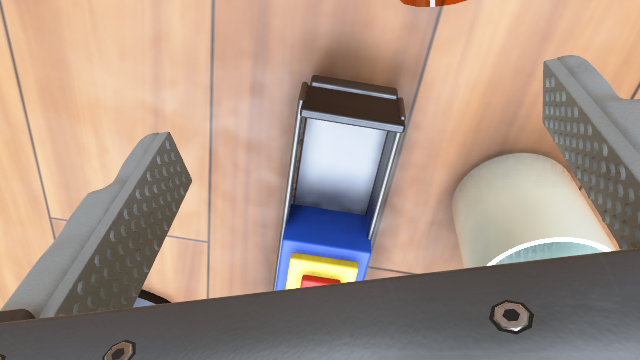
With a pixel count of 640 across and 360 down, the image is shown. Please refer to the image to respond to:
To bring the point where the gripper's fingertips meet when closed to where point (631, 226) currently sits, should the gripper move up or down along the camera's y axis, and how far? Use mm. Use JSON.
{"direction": "down", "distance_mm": 25}

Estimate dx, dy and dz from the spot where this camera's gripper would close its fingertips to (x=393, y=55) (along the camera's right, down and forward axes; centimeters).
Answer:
(3.6, -5.9, 15.0)

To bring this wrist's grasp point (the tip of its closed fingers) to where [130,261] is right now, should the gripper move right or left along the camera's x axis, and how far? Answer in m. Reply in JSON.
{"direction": "left", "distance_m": 0.056}

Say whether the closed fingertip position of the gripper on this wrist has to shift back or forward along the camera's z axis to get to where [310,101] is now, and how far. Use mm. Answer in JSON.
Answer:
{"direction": "forward", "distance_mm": 134}

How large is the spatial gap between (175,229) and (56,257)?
293mm

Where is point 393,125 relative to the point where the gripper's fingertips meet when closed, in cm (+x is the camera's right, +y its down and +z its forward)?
(3.2, -1.4, 12.7)

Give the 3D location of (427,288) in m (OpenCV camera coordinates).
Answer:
(0.014, 0.014, 0.063)

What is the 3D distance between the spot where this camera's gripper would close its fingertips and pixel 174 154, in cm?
5.5

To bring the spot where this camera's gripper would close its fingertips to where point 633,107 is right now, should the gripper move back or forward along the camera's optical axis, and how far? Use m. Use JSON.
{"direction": "back", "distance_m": 0.045}

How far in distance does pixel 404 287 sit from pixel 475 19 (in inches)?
10.14

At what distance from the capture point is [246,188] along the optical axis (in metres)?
0.369

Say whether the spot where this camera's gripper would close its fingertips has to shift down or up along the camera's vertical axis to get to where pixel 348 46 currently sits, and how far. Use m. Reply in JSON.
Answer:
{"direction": "up", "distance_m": 0.064}

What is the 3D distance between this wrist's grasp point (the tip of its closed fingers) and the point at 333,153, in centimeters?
18.0

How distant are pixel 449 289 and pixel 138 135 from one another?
323 mm

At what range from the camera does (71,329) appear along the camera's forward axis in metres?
0.073

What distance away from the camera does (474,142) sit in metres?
0.333

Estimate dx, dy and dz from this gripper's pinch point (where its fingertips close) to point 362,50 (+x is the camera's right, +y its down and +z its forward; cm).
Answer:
(1.7, -6.2, 15.0)

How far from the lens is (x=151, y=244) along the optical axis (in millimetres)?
136

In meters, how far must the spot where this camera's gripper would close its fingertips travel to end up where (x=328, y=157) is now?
0.182

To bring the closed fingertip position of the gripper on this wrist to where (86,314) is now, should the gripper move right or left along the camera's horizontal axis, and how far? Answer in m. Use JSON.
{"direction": "left", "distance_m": 0.044}
